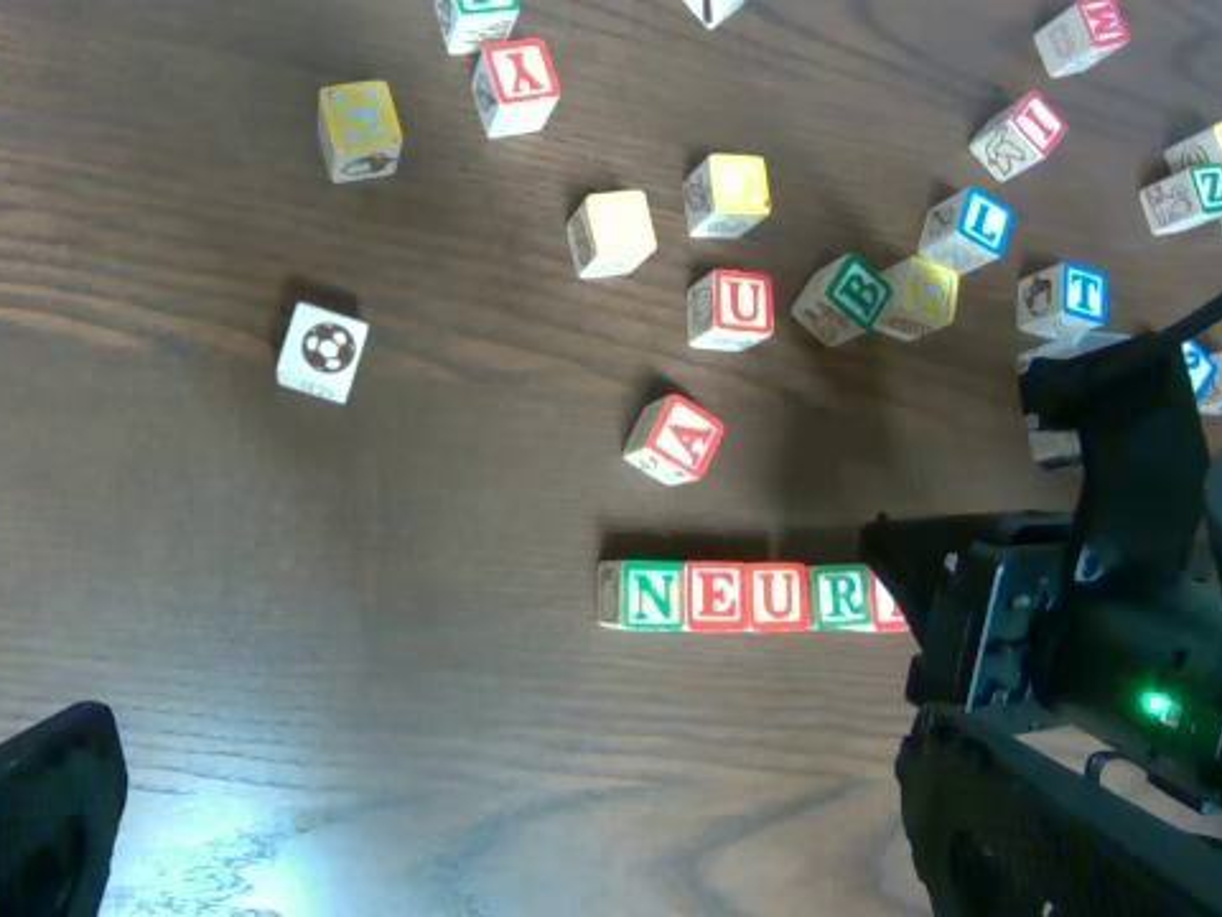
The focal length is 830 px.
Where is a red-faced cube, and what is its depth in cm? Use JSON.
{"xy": [729, 301], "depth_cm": 38.8}
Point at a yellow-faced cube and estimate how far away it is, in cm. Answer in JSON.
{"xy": [360, 128], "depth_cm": 35.6}
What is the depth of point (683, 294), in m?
0.417
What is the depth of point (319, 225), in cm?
37.6
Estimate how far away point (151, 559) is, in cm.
33.9
